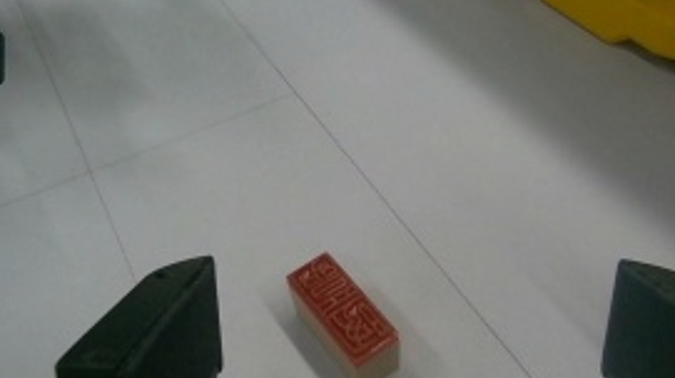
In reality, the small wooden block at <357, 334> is 0.6 inches wide.
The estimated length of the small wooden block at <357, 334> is 1.6 inches.
